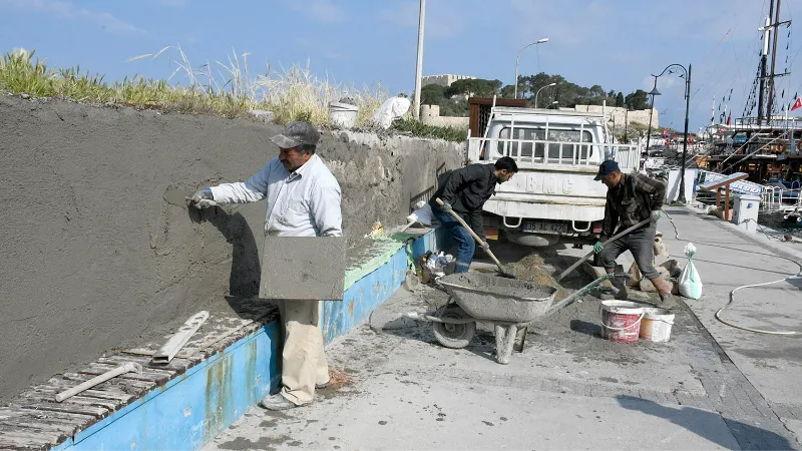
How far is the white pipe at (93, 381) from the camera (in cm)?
315.8
